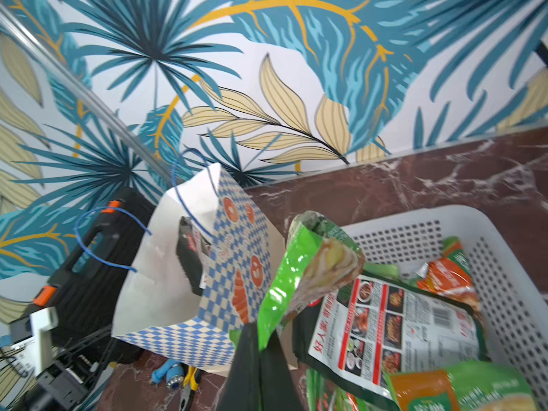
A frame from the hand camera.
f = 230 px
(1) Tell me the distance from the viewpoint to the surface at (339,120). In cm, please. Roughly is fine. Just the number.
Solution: 62
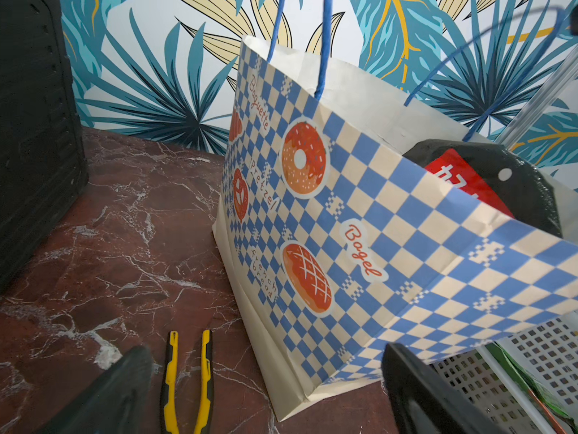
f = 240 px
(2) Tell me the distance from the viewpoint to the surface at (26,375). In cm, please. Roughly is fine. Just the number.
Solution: 21
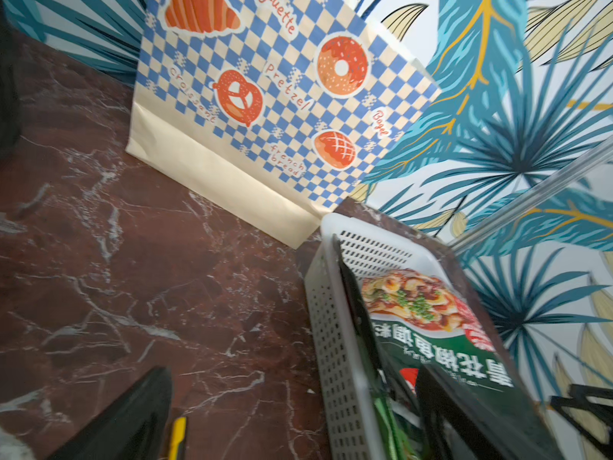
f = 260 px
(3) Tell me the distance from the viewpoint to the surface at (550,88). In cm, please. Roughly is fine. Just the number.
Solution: 57
